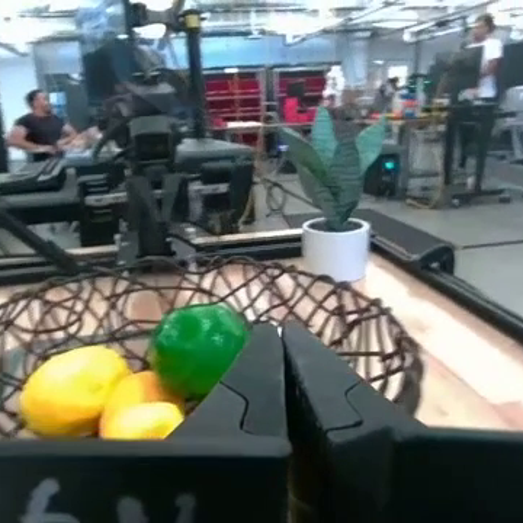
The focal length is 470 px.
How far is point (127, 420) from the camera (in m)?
0.294
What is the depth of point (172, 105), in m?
0.607
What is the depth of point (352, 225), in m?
0.729
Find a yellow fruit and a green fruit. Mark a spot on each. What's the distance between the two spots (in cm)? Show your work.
Yellow fruit: pixel (69, 385), depth ≈ 33.7 cm
Green fruit: pixel (201, 333), depth ≈ 30.1 cm
Offset across the image ≈ 10.5 cm
Depth offset = 33.7 − 30.1 = 3.6 cm
Total distance = √(offset across the image² + depth offset²) = √(10.5² + 3.6²) = 11.1 cm
